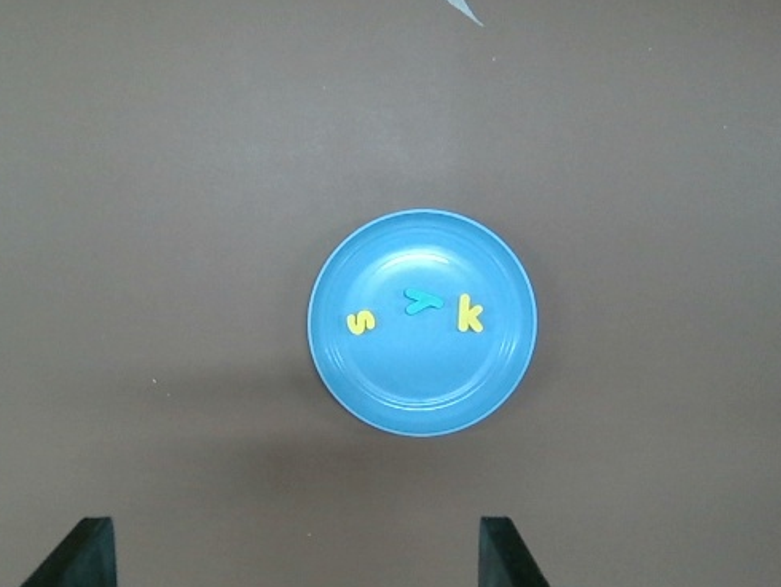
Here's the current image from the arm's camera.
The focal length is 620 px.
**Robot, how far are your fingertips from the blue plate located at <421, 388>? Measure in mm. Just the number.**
399

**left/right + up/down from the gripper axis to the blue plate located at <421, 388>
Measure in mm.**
84 to the right; 53 down

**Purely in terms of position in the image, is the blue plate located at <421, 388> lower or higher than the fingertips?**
higher

